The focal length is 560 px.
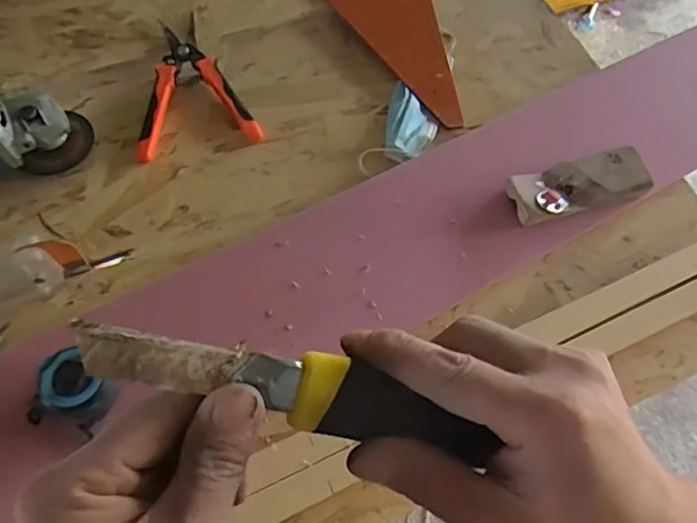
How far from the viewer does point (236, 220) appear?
61.3 cm

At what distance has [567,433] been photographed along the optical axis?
0.605 feet

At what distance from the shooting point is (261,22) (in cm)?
73.3

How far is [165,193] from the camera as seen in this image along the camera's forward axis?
62.8 centimetres

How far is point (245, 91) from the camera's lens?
2.260 feet

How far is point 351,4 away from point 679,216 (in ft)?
1.60

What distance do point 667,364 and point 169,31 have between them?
681 mm

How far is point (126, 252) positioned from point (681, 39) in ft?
2.39

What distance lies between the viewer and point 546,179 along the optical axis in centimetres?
61.4

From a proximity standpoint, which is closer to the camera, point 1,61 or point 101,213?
point 101,213

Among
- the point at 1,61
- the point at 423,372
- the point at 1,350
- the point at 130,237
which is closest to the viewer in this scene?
the point at 423,372

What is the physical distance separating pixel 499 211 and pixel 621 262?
14.1 cm

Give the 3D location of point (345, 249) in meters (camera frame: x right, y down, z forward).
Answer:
(-0.003, -0.013, 0.584)

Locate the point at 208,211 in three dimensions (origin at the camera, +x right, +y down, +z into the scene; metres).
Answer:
(-0.151, -0.055, 0.619)

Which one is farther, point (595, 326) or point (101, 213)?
point (101, 213)

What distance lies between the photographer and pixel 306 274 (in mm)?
573

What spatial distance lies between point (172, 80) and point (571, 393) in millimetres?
617

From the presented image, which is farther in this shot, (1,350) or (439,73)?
(439,73)

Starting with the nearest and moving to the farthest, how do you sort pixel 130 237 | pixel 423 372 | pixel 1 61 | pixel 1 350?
pixel 423 372 < pixel 1 350 < pixel 130 237 < pixel 1 61

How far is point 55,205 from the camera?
62.3 centimetres

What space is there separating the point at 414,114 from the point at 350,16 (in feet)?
0.62

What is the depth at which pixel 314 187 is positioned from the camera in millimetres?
628

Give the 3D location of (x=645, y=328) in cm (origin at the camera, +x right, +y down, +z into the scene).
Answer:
(29.6, 6.7, 54.9)
